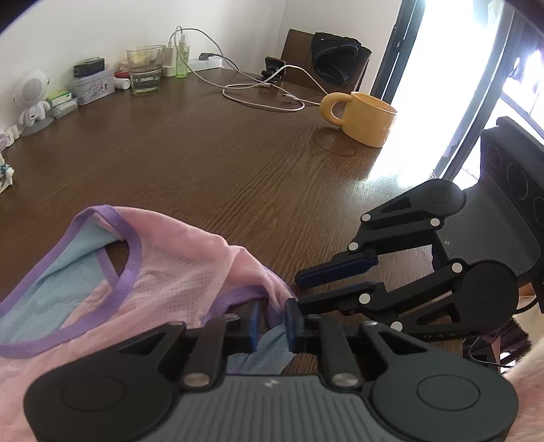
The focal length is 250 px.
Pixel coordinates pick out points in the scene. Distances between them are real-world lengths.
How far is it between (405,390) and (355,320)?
141mm

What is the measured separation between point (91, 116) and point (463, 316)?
568mm

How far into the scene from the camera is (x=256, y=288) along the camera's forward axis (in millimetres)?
174

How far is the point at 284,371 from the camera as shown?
0.148m

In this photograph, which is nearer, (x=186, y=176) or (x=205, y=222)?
(x=205, y=222)

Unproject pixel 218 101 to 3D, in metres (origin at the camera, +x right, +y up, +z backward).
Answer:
(-0.102, 0.278, -0.420)

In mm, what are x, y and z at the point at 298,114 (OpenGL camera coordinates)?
(51, 253, -438)

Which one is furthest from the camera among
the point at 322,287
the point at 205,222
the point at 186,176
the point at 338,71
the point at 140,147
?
the point at 338,71

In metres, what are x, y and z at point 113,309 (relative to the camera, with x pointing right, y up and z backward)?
(-0.107, -0.042, -0.142)

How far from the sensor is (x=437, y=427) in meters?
0.034

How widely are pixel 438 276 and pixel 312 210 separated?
0.149 m

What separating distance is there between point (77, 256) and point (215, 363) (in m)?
0.169

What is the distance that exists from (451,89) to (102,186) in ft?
5.347

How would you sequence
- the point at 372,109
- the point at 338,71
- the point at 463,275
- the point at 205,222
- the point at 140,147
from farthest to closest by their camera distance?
the point at 338,71 > the point at 372,109 > the point at 140,147 > the point at 205,222 > the point at 463,275

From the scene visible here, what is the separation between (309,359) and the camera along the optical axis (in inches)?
6.15

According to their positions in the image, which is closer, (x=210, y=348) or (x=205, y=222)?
(x=210, y=348)

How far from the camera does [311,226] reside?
0.239m

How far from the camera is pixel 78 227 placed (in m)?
0.160

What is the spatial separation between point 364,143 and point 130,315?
436mm

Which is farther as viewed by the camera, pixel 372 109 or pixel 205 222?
pixel 372 109

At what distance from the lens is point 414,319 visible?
0.123 meters

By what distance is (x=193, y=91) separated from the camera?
44.9 centimetres

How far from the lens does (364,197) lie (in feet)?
0.961
